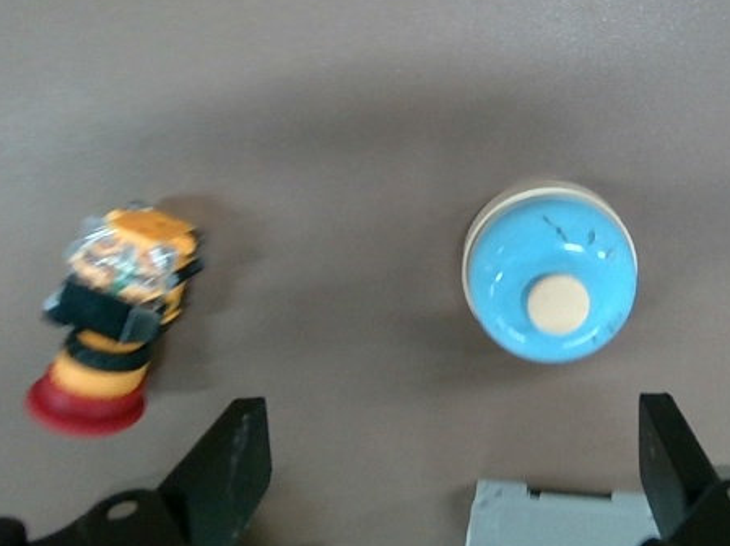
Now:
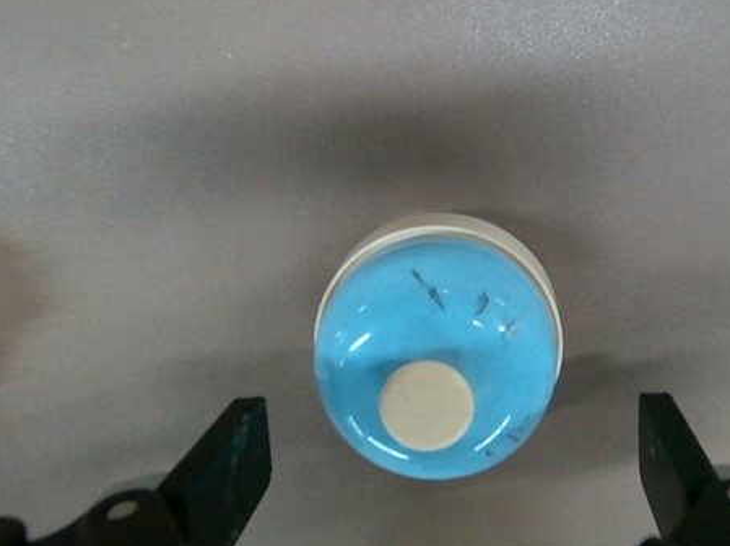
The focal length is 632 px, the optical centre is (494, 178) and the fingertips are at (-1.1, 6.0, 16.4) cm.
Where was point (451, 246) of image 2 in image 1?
[563, 201]
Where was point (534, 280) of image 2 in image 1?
[617, 223]
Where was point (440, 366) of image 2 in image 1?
[567, 277]
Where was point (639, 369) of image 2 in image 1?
[687, 288]
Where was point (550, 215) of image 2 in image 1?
[620, 175]
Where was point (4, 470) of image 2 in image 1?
[231, 369]
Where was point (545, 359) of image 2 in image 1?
[629, 277]
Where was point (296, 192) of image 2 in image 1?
[446, 166]
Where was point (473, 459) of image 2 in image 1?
[586, 342]
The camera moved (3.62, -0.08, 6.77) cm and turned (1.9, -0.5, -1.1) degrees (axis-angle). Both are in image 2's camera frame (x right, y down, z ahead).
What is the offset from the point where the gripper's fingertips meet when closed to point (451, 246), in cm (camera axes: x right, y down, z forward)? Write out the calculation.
Same point in image 1: (563, 201)
Lens distortion: small
Corrected for the turn = (563, 201) rotated by (-1.9, 0.5, 1.1) degrees = (568, 223)
Disparity in x = 568 - 451 = 117 px
Pixels from centre = 568 - 494 = 74 px
Depth = (focal length · move right - pixels from centre · move ahead) / disparity = (632 · 3.62 - 74 · 6.77) / 117 = (2287.84 - 500.98) / 117 = 1786.86 / 117 = 15.3 cm
Right of the camera = (x - centre x) · depth / focal length = (451 - 494) · 15.3 / 632 = -1.0 cm
Down from the camera = (y - centre y) · depth / focal length = (246 - 178) · 15.3 / 632 = 1.6 cm
From the fingertips = (right, down, depth) - fingertips = (-1.0, 1.6, 15.3) - (-1.1, 6.0, 16.4) = (0.1, -4.4, -1.1) cm
Between the fingers? no
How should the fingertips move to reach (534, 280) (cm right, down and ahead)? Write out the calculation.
Same point in image 1: (617, 223)
Lens distortion: small
Corrected for the turn = (617, 223) rotated by (-1.9, 0.5, 1.1) degrees = (622, 247)
Disparity in x = 622 - 534 = 88 px
Pixels from centre = 622 - 494 = 128 px
Depth = (focal length · move right - pixels from centre · move ahead) / disparity = (632 · 3.62 - 128 · 6.77) / 88 = (2287.84 - 866.56) / 88 = 1421.28 / 88 = 16.2 cm
Right of the camera = (x - centre x) · depth / focal length = (534 - 494) · 16.2 / 632 = 1.0 cm
Down from the camera = (y - centre y) · depth / focal length = (280 - 178) · 16.2 / 632 = 2.6 cm
From the fingertips = (right, down, depth) - fingertips = (1.0, 2.6, 16.2) - (-1.1, 6.0, 16.4) = (2.1, -3.4, -0.2) cm
Between the fingers? no
